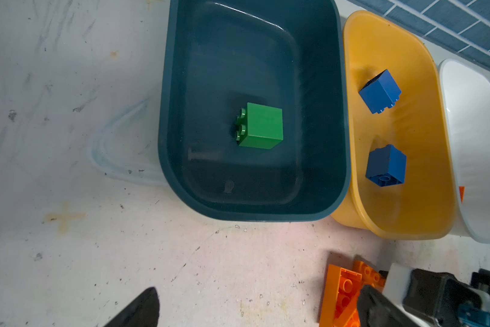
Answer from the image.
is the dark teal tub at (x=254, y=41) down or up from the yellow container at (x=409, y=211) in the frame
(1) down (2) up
2
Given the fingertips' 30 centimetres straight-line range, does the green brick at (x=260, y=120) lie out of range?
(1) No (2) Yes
1
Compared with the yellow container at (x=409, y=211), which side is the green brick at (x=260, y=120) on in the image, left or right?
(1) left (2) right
1
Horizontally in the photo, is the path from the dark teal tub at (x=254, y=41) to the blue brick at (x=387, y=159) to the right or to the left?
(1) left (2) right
2
